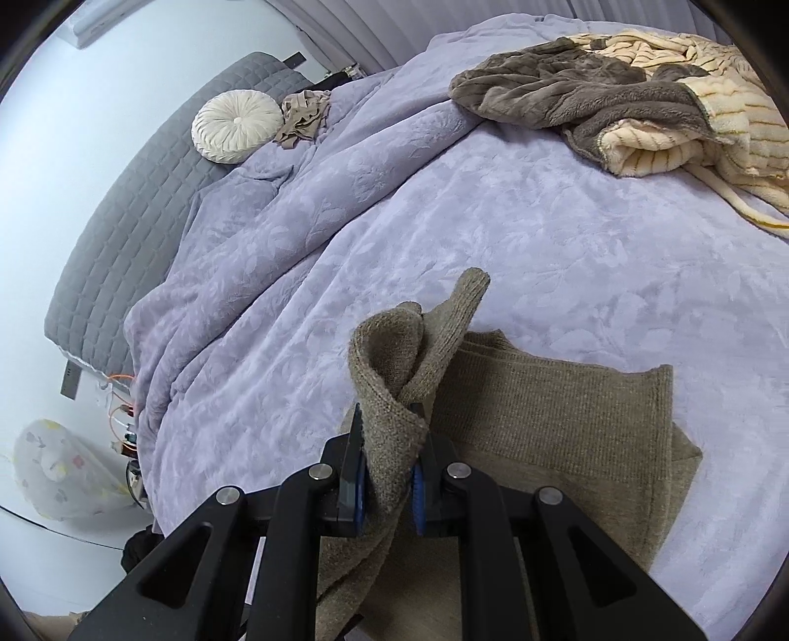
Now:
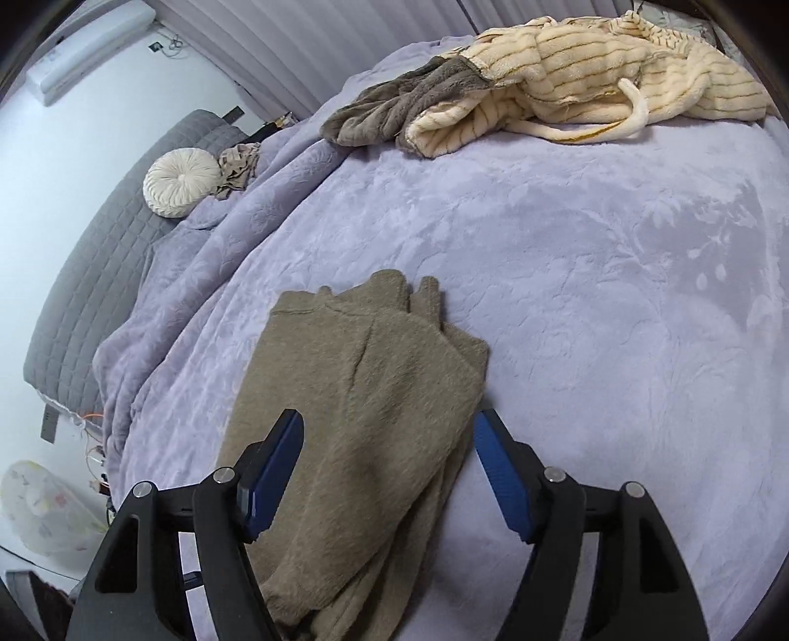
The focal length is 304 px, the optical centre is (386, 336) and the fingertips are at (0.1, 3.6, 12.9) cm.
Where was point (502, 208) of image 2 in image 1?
[725, 298]
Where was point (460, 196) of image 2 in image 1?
[682, 260]
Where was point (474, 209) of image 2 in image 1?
[698, 286]
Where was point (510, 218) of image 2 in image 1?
[732, 315]
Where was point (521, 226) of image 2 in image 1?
[737, 328]
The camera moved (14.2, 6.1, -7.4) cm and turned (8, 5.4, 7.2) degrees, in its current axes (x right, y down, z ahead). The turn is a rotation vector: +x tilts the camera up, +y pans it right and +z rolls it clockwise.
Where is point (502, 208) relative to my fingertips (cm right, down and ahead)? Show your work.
Same point in image 1: (725, 298)
Lens distortion: too large to triangulate
Depth: about 21.6 cm
Right of the camera: about 9.3 cm
Down from the camera: about -10.3 cm
Offset = (right, down, depth) - fingertips = (9.3, -10.3, 21.6) - (0.1, 3.6, 12.9) = (9.2, -13.9, 8.7) cm
If I closed now, would that point be between the fingertips? no
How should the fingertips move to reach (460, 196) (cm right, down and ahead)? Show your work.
Same point in image 1: (682, 260)
Lens distortion: too large to triangulate
Depth: about 24.9 cm
Right of the camera: about 6.7 cm
Down from the camera: about -12.7 cm
Offset = (right, down, depth) - fingertips = (6.7, -12.7, 24.9) - (0.1, 3.6, 12.9) = (6.6, -16.3, 12.0) cm
If I closed now, would that point be between the fingertips? no
